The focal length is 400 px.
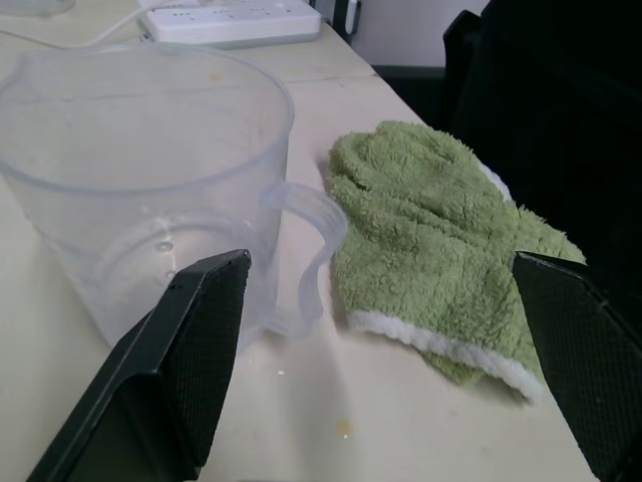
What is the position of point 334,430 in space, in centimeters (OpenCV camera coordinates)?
(0.7, 7.9, 16.3)

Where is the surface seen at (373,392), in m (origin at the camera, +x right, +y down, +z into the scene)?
(0.025, 0.068, 0.177)

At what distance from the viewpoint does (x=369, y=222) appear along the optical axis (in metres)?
0.223

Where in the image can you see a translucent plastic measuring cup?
[151,192]

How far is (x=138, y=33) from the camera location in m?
0.396

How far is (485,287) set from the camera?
0.626ft

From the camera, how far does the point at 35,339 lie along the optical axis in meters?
0.168

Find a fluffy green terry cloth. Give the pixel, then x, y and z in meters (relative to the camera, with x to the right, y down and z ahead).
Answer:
(432, 241), at (0.058, 0.001, 0.201)

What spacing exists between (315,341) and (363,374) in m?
0.027

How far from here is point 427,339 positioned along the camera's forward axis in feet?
0.612

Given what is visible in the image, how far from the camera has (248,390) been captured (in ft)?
0.553

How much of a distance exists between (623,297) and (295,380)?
5.31 inches

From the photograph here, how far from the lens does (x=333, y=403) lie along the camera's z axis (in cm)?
17.0

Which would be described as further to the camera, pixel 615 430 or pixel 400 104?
pixel 400 104

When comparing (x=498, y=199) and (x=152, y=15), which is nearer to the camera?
(x=498, y=199)

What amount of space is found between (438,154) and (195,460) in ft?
0.754

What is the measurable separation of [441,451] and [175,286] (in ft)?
0.466

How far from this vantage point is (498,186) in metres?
0.228
